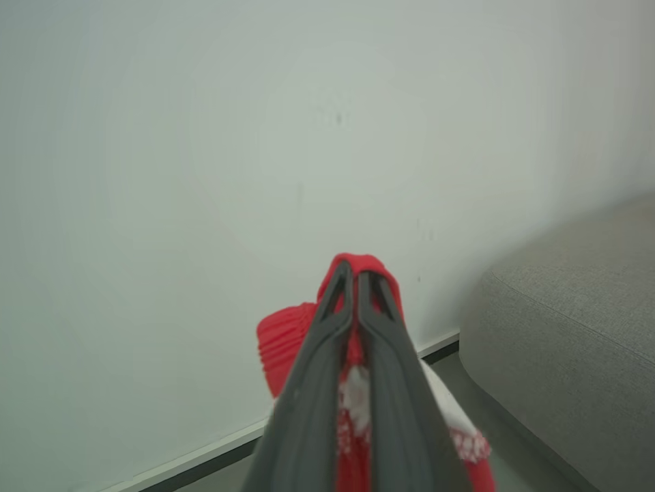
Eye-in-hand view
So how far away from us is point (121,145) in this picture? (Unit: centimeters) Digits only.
40.9
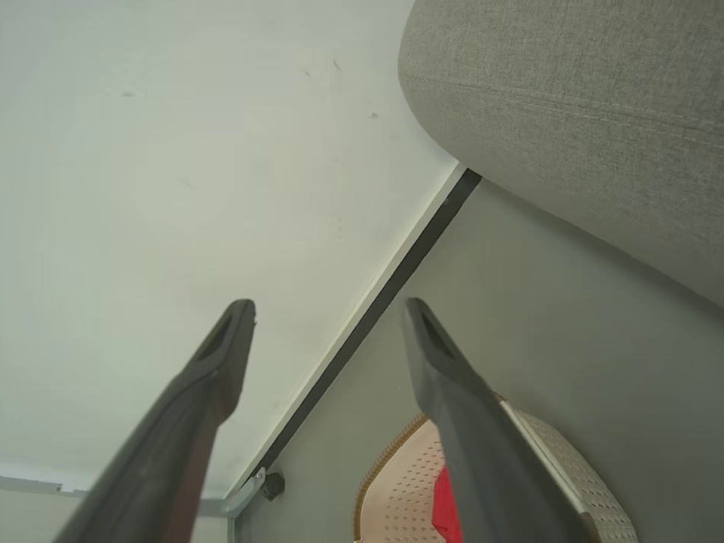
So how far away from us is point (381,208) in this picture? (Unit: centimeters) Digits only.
69.5
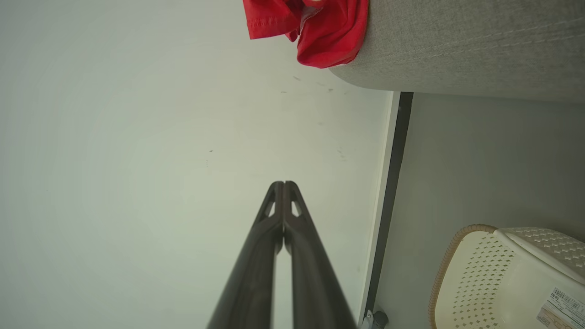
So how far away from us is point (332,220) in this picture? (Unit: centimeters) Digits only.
77.6
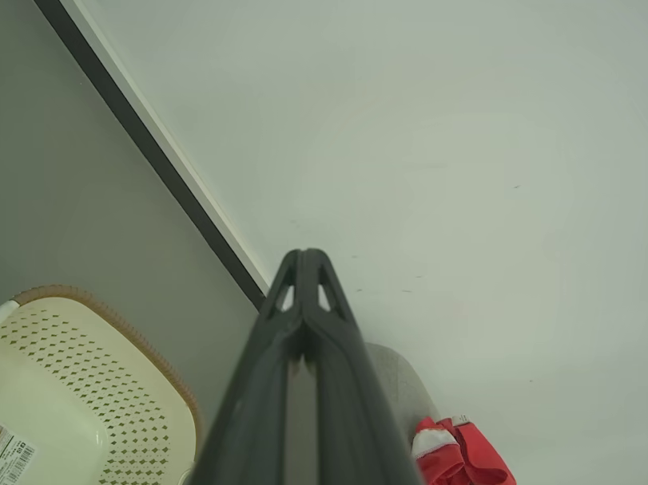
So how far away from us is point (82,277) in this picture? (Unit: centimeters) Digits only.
51.7
